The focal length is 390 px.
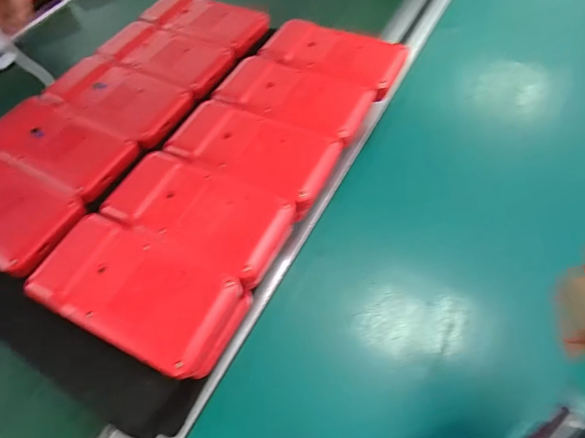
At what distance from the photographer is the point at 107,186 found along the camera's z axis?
0.942 ft

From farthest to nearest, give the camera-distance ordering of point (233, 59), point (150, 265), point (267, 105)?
point (233, 59) → point (267, 105) → point (150, 265)

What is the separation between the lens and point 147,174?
0.28 meters

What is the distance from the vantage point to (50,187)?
280 millimetres

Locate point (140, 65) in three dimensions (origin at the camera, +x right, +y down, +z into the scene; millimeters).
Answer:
(-136, -138, 352)

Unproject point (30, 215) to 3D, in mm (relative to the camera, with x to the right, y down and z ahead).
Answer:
(-178, -2, 267)

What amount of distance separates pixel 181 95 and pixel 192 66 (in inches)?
1.49

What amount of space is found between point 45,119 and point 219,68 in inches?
5.85

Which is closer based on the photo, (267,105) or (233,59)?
(267,105)

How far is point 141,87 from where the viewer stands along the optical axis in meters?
0.34

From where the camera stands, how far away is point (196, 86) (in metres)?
0.33

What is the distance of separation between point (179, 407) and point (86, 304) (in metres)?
0.08

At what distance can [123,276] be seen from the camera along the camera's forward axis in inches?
9.25

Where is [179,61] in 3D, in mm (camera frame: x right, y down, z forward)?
(-101, -142, 353)

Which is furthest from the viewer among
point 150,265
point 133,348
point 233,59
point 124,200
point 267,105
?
point 233,59

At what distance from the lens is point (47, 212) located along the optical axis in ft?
0.88

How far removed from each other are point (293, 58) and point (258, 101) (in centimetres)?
6.0

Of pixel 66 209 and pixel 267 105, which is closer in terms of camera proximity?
pixel 66 209

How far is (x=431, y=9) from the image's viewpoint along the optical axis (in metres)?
0.47

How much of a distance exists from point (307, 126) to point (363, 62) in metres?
0.09

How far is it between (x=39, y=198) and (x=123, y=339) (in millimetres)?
132

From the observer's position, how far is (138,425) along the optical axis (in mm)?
208

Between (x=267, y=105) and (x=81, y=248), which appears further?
(x=267, y=105)
